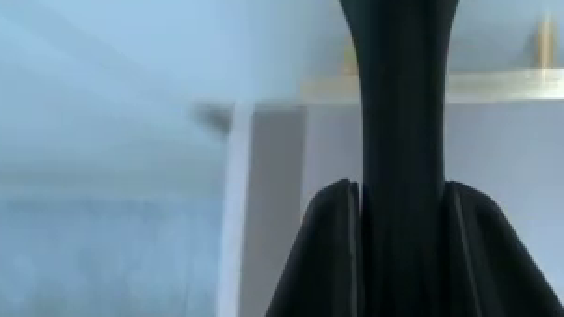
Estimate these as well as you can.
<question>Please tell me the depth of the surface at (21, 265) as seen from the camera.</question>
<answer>121.1cm.</answer>
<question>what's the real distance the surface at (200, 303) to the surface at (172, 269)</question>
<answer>8.0cm.</answer>
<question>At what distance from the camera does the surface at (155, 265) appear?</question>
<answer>111.8cm.</answer>
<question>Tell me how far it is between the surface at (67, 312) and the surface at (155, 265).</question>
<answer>20.1cm.</answer>
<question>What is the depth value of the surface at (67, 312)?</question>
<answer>116.5cm.</answer>
